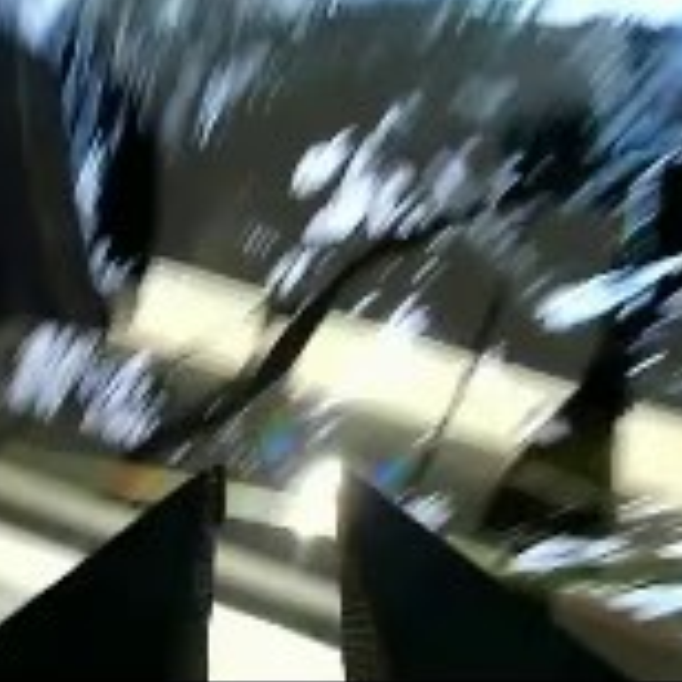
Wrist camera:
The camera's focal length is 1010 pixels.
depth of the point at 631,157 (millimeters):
343
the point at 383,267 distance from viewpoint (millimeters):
376
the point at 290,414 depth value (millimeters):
407
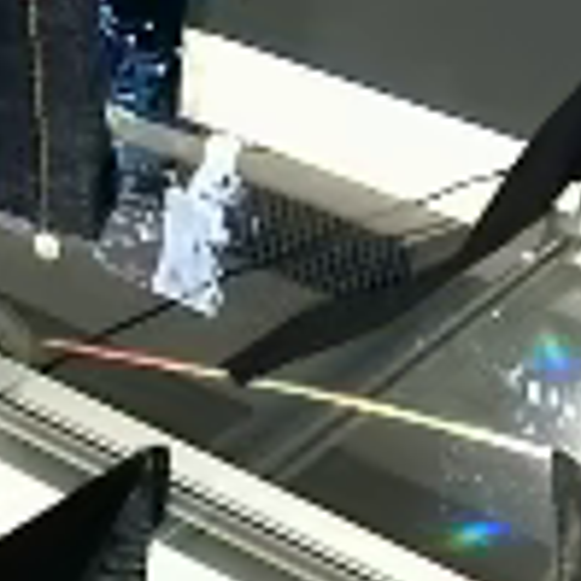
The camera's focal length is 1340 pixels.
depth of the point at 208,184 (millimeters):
311
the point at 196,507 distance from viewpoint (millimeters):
350
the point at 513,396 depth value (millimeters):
289
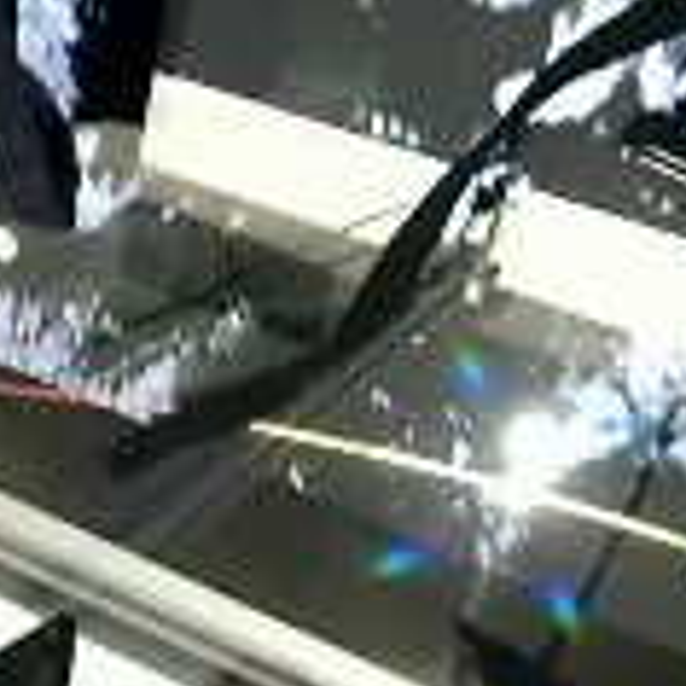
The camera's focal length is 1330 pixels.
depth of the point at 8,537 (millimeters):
348
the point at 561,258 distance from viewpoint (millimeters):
248
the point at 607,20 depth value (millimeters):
229
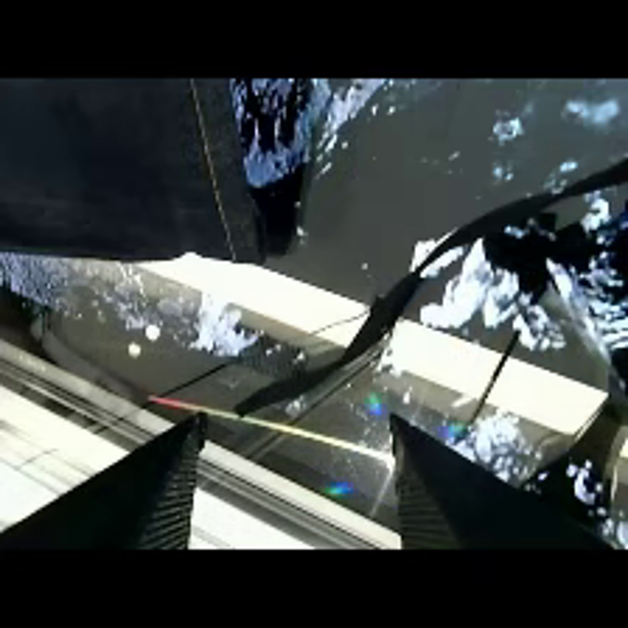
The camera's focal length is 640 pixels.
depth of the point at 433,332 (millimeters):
277
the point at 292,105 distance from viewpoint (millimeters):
273
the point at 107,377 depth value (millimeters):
389
